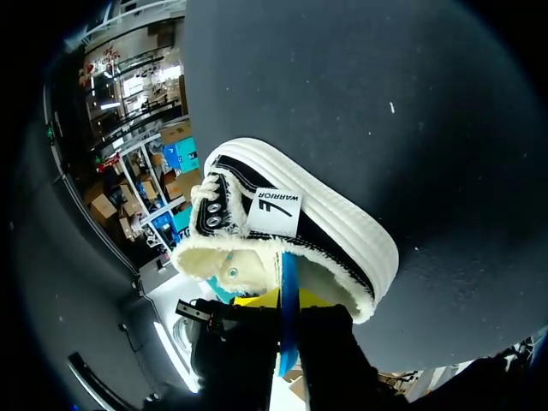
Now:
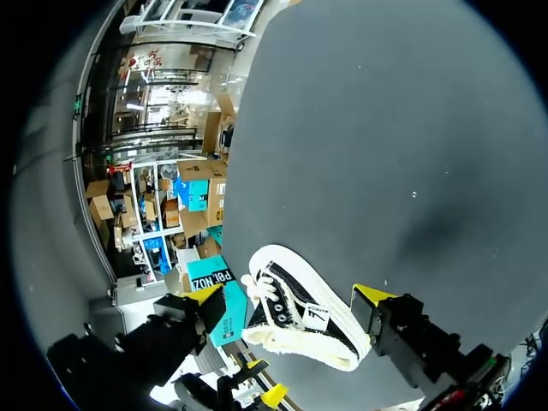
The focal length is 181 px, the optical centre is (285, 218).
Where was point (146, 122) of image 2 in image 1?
[127, 113]
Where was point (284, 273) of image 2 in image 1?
[232, 162]
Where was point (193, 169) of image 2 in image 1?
[176, 132]
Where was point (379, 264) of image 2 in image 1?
[359, 75]
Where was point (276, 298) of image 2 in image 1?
[216, 196]
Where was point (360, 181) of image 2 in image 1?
[286, 0]
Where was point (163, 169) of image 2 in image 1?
[151, 145]
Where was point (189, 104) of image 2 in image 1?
[165, 80]
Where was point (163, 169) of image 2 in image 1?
[152, 146]
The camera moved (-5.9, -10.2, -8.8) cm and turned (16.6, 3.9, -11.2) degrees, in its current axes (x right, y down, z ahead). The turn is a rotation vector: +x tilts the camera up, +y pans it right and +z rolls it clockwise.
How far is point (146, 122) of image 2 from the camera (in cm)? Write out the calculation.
In image 1: (127, 113)
Lens distortion: too large to triangulate
Depth ≈ 313.4 cm
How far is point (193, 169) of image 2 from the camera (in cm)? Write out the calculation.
In image 1: (176, 132)
Lens distortion: too large to triangulate
Depth ≈ 138.0 cm
